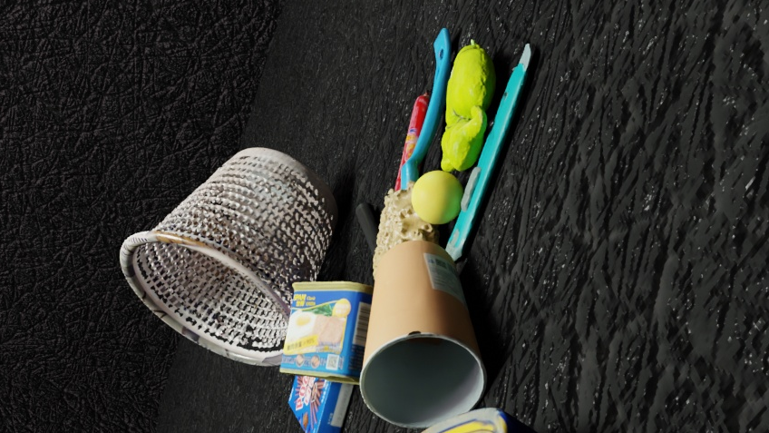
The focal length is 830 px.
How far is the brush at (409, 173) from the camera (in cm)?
70.6
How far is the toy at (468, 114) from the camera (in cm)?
62.6
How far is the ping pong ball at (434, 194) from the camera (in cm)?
62.7
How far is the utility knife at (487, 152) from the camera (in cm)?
59.0
